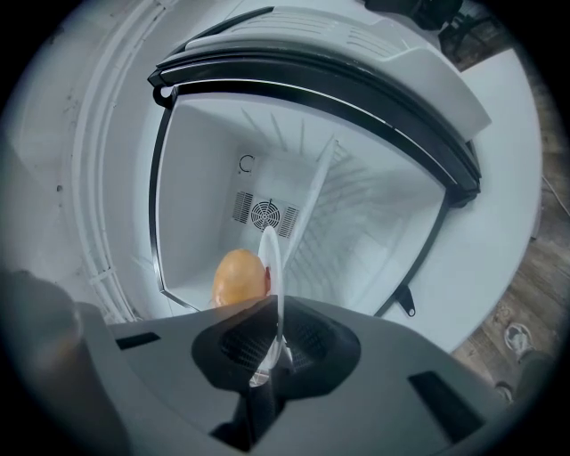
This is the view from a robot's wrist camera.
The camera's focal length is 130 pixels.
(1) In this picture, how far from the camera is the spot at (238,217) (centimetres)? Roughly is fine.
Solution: 38cm.
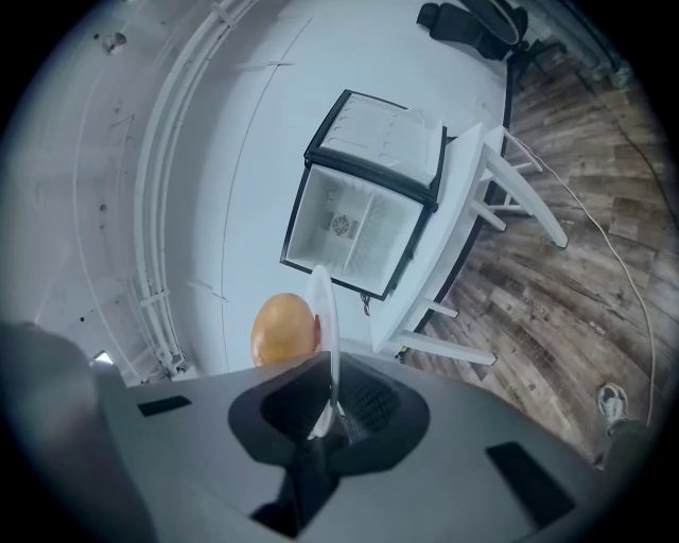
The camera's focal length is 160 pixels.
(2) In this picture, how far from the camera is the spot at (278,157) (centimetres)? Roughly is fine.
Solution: 109cm.
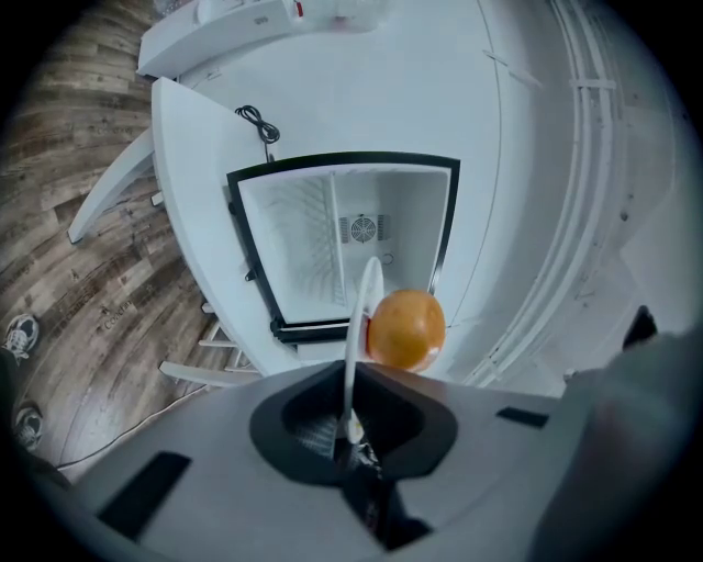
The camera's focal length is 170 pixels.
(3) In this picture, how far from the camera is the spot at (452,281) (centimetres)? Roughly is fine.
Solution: 133cm.
